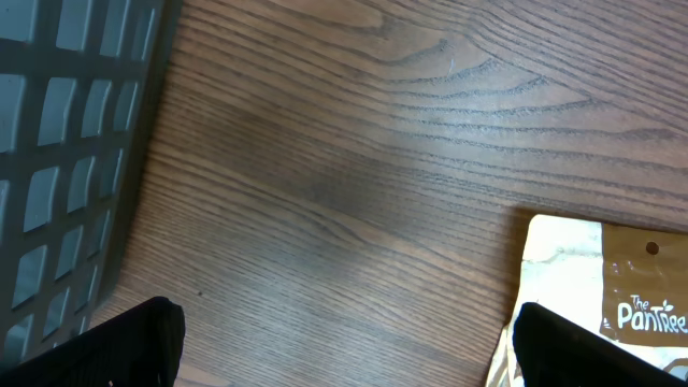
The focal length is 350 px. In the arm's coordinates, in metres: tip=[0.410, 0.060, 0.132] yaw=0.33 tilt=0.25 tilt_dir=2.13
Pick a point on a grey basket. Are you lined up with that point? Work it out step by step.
Grey basket: pixel (84, 47)
Going straight down, the gripper lands at: (356, 201)
Gap right in the picture: about -0.101 m
Gap up in the picture: about 0.079 m
Picture right, in the arm's axes = (cos(yaw), sin(yaw)) = (cos(0.33), sin(0.33)) = (0.946, 0.324)
Picture up, in the arm's axes = (-sin(yaw), cos(yaw)) = (-0.324, 0.946)
Move = gap right * picture right + gap up * picture up = -0.101 * (0.946, 0.324) + 0.079 * (-0.324, 0.946) = (-0.121, 0.042) m
Goal = tip + move = (0.410, 0.060) + (-0.121, 0.042) = (0.289, 0.102) m
Distance to move = sqrt((-0.121)^2 + 0.042^2) = 0.128 m
Lined up (within 0.02 m)? 0.128 >= 0.02, so no
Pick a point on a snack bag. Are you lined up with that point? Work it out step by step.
Snack bag: pixel (605, 270)
Going straight down, the gripper lands at: (356, 201)
Gap right in the picture: about 0.144 m
Gap up in the picture: about -0.030 m
Picture right, in the arm's axes = (cos(yaw), sin(yaw)) = (cos(0.33), sin(0.33)) = (0.946, 0.324)
Picture up, in the arm's axes = (-sin(yaw), cos(yaw)) = (-0.324, 0.946)
Move = gap right * picture right + gap up * picture up = 0.144 * (0.946, 0.324) + (-0.030) * (-0.324, 0.946) = (0.146, 0.018) m
Goal = tip + move = (0.410, 0.060) + (0.146, 0.018) = (0.556, 0.078) m
Distance to move = sqrt(0.146^2 + 0.018^2) = 0.147 m
Lined up (within 0.02 m)? 0.147 >= 0.02, so no
